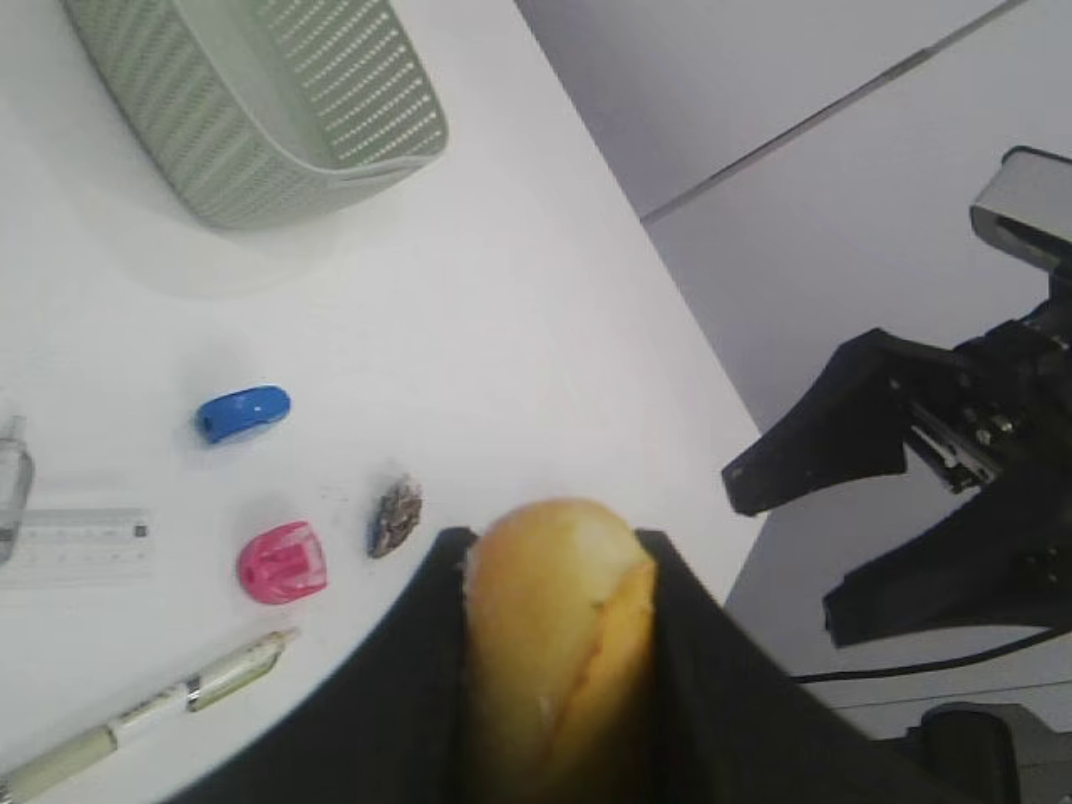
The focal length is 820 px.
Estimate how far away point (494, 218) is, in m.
0.659
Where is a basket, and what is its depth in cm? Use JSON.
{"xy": [253, 151], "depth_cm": 39.8}
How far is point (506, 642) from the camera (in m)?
0.088
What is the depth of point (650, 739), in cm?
9.2
